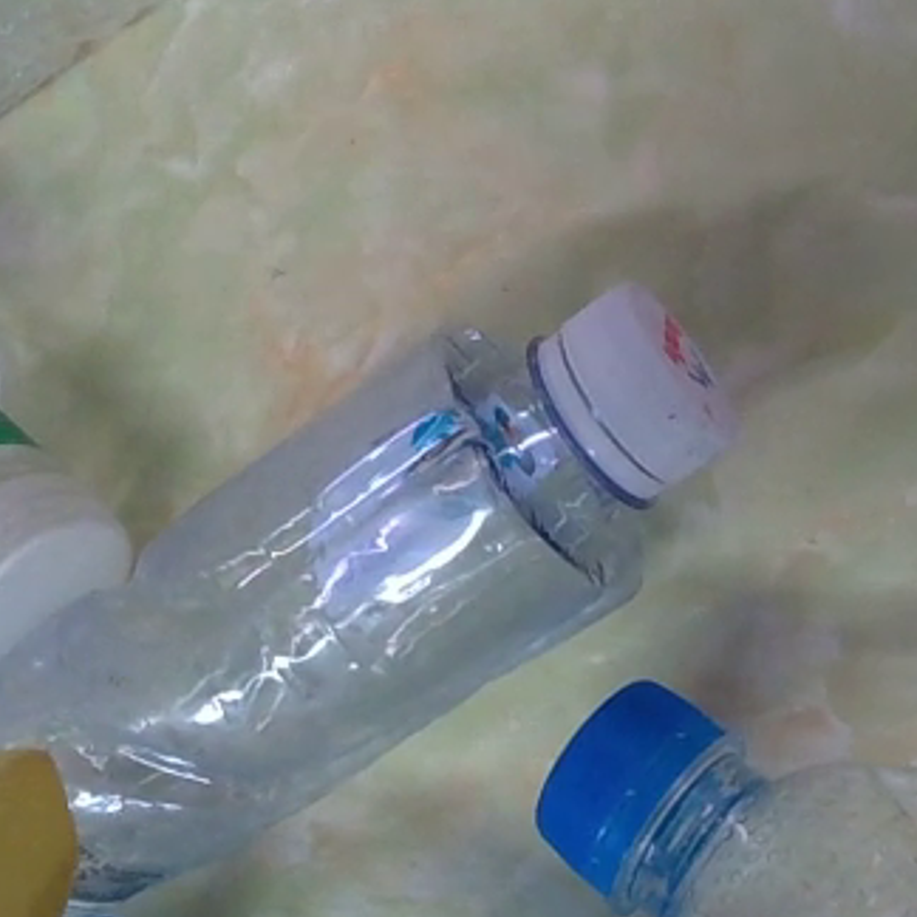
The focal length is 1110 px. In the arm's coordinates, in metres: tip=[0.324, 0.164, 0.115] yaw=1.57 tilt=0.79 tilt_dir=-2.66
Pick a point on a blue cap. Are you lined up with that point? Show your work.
Blue cap: at (635, 748)
Spot straight below the gripper: (881, 712)
Gap right in the picture ≈ -0.027 m
Gap up in the picture ≈ -0.003 m
Picture right, in the arm's axes = (cos(yaw), sin(yaw)) = (cos(1.57), sin(1.57)) = (0.001, 1.000)
Picture up, in the arm's axes = (-sin(yaw), cos(yaw)) = (-1.000, 0.001)
Move = gap right × picture right + gap up × picture up = -0.027 × (0.001, 1.000) + (-0.003) × (-1.000, 0.001) = (0.003, -0.027) m
Goal = tip + move = (0.324, 0.164) + (0.003, -0.027) = (0.327, 0.137) m
Distance to move = √(0.003² + (-0.027)²) = 0.027 m
Lined up (within 0.02 m)? 0.027 ≥ 0.02, so no
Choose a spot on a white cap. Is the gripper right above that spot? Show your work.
White cap: at (635, 394)
Spot straight below the gripper: (881, 712)
Gap right in the picture ≈ -0.023 m
Gap up in the picture ≈ 0.048 m
Picture right, in the arm's axes = (cos(yaw), sin(yaw)) = (cos(1.57), sin(1.57)) = (0.001, 1.000)
Picture up, in the arm's axes = (-sin(yaw), cos(yaw)) = (-1.000, 0.001)
Move = gap right × picture right + gap up × picture up = -0.023 × (0.001, 1.000) + 0.048 × (-1.000, 0.001) = (-0.048, -0.023) m
Goal = tip + move = (0.324, 0.164) + (-0.048, -0.023) = (0.276, 0.141) m
Distance to move = √((-0.048)² + (-0.023)²) = 0.053 m
Lined up (within 0.02 m)? 0.053 ≥ 0.02, so no
